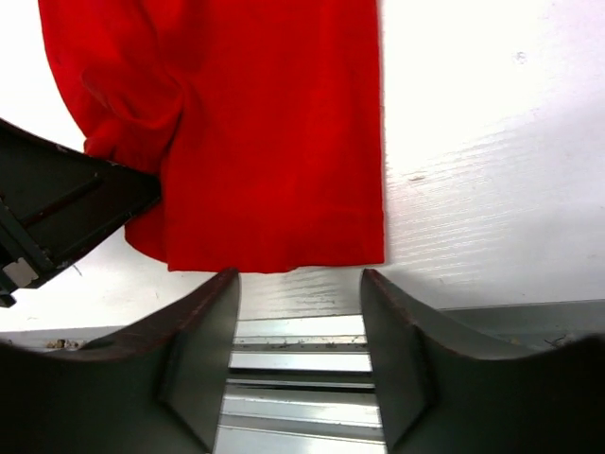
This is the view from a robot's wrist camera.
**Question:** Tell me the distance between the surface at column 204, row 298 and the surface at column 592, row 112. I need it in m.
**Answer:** 0.143 m

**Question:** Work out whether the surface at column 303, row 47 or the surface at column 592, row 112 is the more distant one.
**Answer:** the surface at column 303, row 47

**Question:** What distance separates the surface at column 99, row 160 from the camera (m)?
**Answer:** 0.186 m

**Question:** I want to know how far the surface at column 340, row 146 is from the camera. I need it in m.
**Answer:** 0.164 m

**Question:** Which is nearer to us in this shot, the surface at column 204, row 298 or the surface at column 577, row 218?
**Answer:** the surface at column 204, row 298

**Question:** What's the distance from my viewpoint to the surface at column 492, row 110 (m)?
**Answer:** 0.140 m

